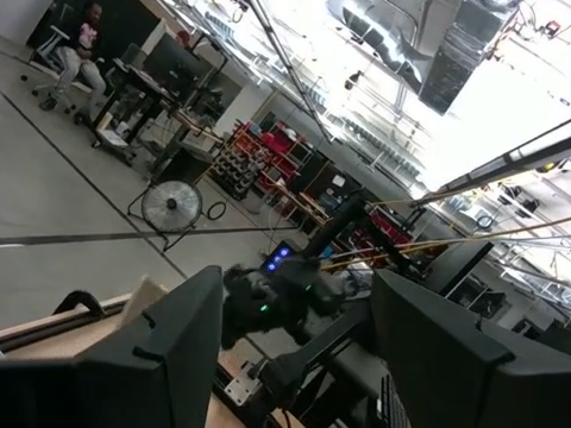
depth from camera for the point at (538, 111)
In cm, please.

235.3

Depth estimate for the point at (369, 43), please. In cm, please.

304.4

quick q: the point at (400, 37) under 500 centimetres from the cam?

yep

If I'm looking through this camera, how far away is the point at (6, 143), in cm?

241.3

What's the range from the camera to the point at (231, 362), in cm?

89.5

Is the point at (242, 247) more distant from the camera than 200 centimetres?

yep

